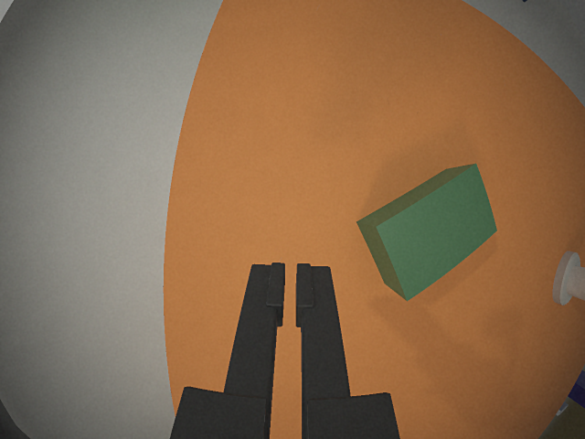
[request] please estimate depth for the block near (429,230)
I need it in m. Tell me briefly.
[reply] Depth: 0.15 m.
[request] please estimate depth for the spot at (564,202)
I need it in m. Tell me briefly.
[reply] Depth: 0.21 m.
[request] please estimate depth for the spot at (449,100)
I need it in m. Tell me briefly.
[reply] Depth: 0.19 m.
